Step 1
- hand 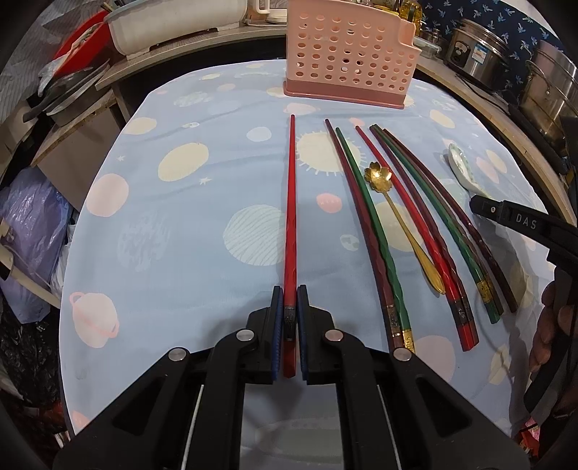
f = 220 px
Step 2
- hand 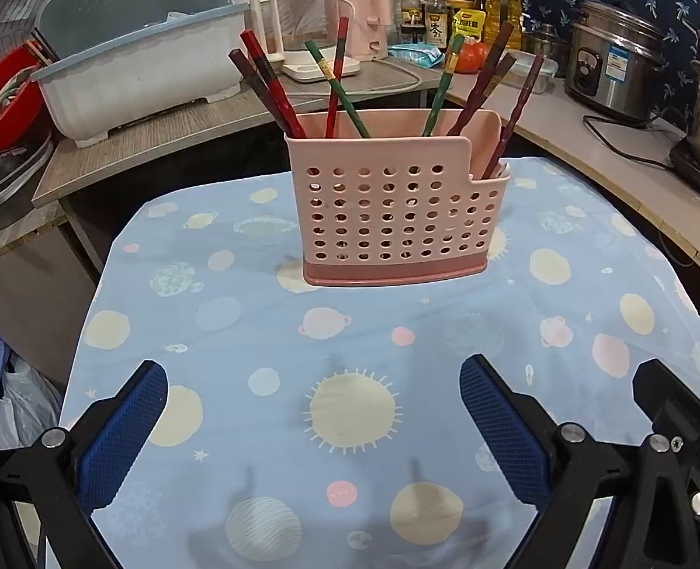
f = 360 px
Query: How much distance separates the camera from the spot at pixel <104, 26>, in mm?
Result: 488 millimetres.
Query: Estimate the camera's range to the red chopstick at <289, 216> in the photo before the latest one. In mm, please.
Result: 152 millimetres.
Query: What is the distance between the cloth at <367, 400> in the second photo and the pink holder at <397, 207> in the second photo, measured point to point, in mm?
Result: 149 millimetres.
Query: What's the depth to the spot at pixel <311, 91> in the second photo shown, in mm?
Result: 563 millimetres.
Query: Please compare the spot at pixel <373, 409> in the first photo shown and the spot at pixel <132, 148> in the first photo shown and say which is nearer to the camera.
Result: The spot at pixel <373, 409> in the first photo shown.
